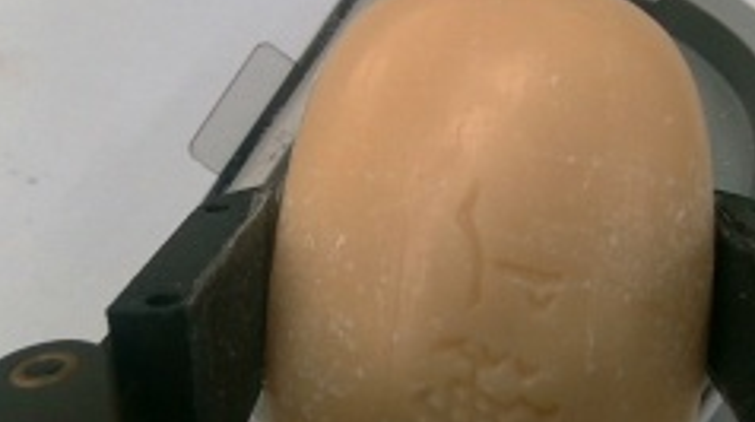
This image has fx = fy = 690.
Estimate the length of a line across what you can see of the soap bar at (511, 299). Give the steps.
Actual span ≈ 5.7 cm
Endpoints: (271, 299), (709, 299)
Apparent span = 709 − 271 = 438 px
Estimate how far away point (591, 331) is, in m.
0.079
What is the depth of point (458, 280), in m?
0.078
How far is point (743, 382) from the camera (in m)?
0.088
